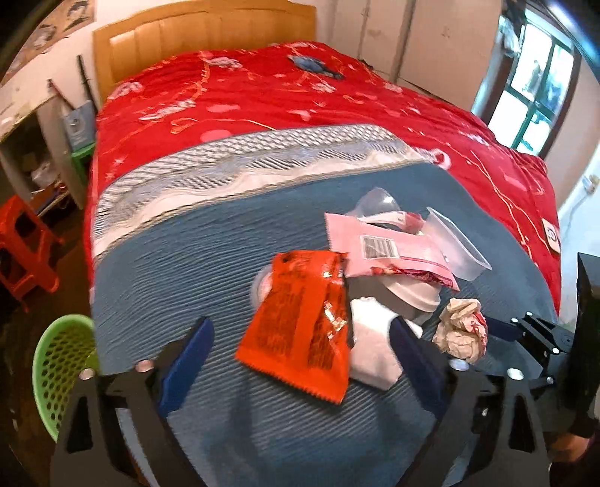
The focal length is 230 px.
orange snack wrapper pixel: [300, 326]
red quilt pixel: [300, 101]
